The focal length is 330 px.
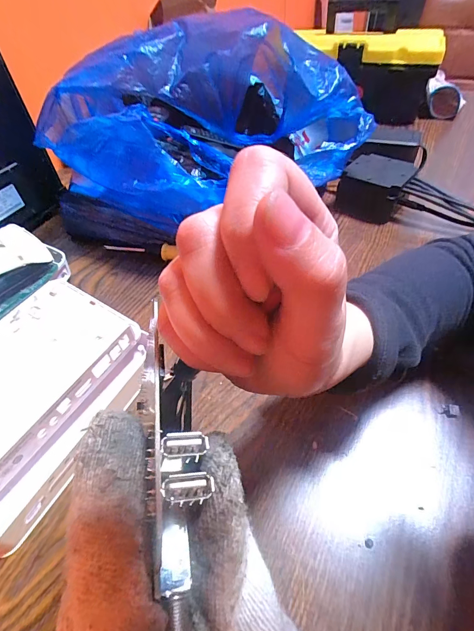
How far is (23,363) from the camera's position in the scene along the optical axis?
0.926 feet

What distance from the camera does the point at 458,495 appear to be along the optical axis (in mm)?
230

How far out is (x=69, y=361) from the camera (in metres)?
0.283

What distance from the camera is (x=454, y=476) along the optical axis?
0.237 metres

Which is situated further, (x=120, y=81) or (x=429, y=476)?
(x=120, y=81)

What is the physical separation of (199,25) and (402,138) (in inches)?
12.01

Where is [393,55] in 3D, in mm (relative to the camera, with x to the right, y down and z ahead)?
(245, -409, 517)

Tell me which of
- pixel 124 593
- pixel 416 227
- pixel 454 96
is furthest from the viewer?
pixel 454 96

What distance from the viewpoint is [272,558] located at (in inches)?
8.29

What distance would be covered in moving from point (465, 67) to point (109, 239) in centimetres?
106.5

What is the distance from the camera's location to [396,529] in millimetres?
219

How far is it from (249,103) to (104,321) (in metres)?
0.394

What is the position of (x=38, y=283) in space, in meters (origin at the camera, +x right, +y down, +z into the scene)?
(-0.200, -0.033, 0.332)

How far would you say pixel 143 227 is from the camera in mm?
396

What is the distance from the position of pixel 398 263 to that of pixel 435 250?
0.031 metres

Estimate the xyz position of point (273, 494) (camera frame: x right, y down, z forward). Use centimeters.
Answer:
(2.5, 12.2, 23.4)

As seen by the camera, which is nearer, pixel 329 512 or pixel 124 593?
pixel 124 593

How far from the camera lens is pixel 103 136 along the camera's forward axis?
0.329 m

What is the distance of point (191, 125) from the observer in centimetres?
39.1

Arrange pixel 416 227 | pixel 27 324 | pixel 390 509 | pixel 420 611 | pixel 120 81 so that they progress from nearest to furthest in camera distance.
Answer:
pixel 420 611 < pixel 390 509 < pixel 27 324 < pixel 120 81 < pixel 416 227

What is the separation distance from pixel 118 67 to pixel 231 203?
35.7cm

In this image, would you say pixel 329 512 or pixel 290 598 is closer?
pixel 290 598

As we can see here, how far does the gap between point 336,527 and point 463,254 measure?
207 mm
